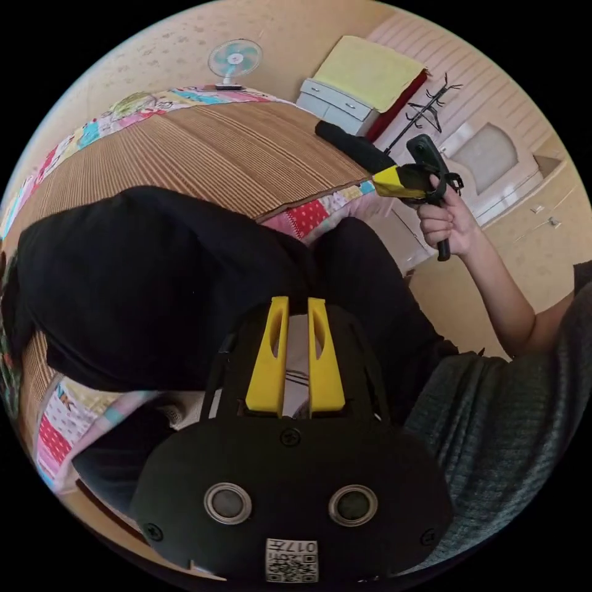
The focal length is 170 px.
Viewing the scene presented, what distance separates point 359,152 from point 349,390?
82.8cm

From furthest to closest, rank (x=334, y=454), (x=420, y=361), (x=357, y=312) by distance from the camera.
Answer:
(x=357, y=312) > (x=420, y=361) > (x=334, y=454)

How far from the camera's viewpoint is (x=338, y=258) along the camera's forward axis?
370 millimetres

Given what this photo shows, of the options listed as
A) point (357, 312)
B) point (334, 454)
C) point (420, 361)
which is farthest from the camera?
point (357, 312)

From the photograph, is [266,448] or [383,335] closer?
[266,448]

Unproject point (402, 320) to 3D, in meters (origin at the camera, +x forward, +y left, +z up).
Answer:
(0.282, -0.189, -0.031)

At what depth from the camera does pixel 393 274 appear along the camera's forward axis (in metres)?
0.326

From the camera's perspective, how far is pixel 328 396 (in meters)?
0.064

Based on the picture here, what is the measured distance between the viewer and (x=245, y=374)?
0.071 m

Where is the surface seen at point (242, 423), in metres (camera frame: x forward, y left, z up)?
(0.049, 0.019, -0.041)

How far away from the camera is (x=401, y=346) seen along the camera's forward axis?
0.854ft

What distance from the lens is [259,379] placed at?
0.228ft

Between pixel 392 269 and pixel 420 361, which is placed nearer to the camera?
pixel 420 361

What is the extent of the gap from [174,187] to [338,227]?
14.43 inches

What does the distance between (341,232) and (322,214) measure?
2.67 inches

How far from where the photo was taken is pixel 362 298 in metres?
0.322

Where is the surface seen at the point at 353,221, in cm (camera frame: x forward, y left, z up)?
(40.4, -14.0, 21.0)

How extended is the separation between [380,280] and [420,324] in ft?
0.379

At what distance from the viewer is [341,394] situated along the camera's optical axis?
6.5 cm

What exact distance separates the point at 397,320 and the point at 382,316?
0.098 feet

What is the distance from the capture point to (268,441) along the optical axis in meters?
0.044

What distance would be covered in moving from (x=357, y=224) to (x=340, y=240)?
7.6 centimetres

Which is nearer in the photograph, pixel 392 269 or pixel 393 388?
pixel 393 388
